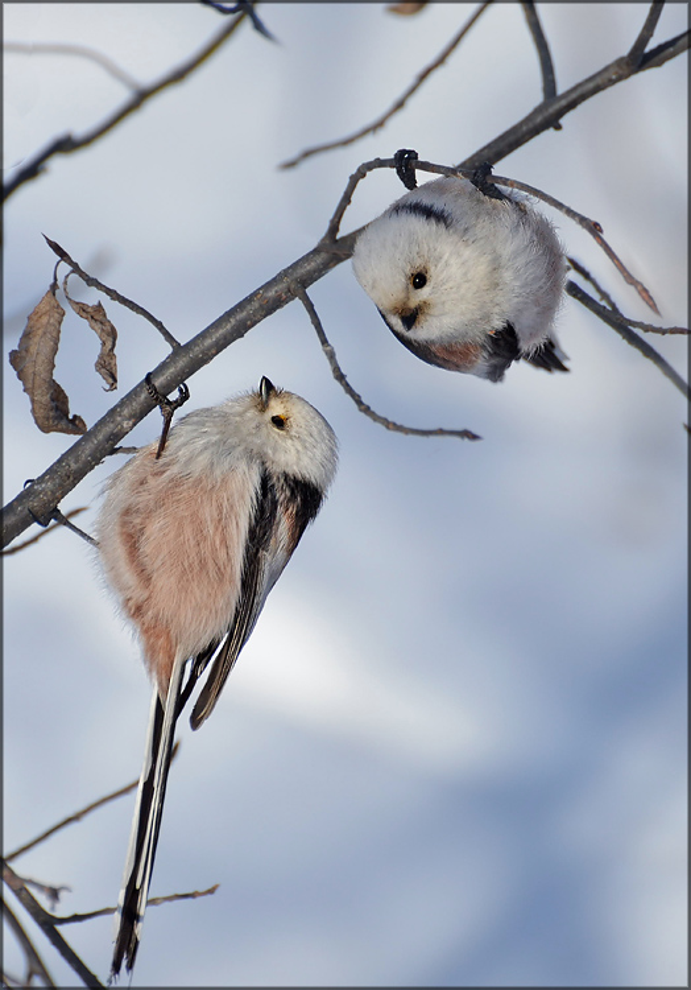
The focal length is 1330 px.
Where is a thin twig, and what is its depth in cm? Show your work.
Position in the image: (499, 182)
Edge pixels: (351, 177), (652, 296)
Span in pixels = √((652 − 351)² + (296 − 177)²) = 324 px
True span ≈ 7.0 cm
Depth = focal length × true span ÷ span in pixels = 1330 × 7.0 ÷ 324 = 28.7 cm
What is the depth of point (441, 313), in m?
0.33
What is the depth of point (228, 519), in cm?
34.5
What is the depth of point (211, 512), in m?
0.34
